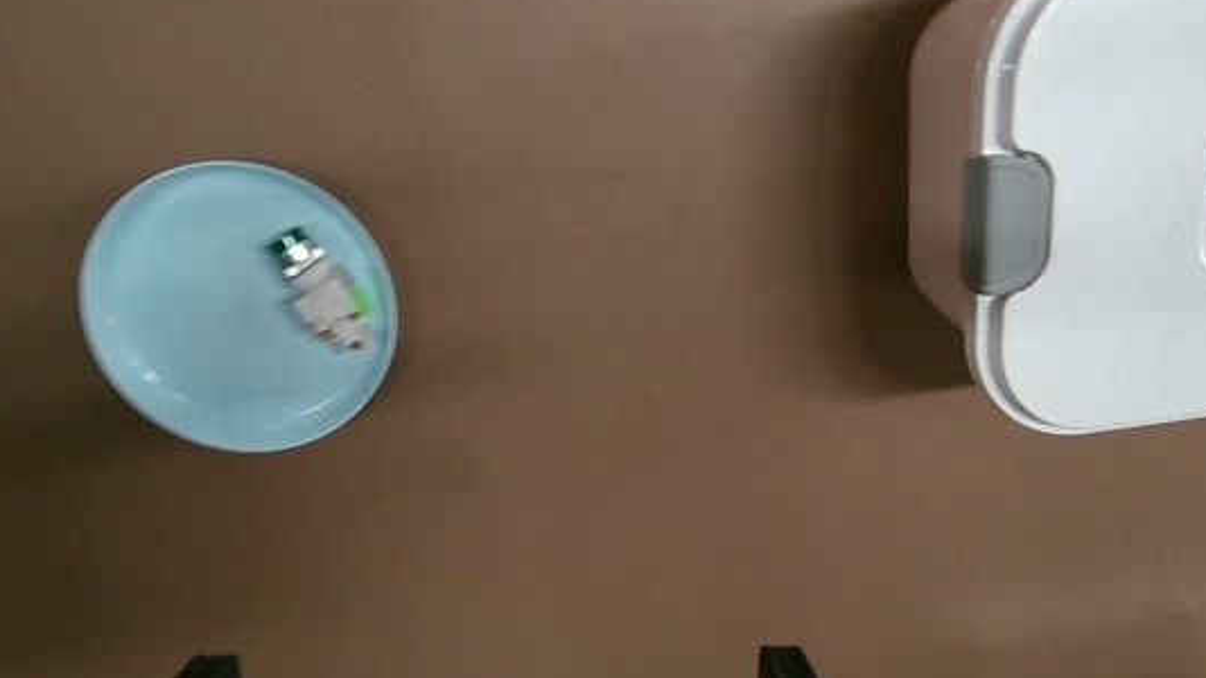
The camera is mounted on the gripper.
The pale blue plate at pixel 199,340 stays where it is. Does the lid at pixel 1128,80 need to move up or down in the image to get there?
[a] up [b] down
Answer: [b] down
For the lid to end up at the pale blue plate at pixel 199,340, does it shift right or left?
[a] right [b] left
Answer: [b] left
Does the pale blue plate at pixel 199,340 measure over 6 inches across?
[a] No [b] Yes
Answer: [b] Yes
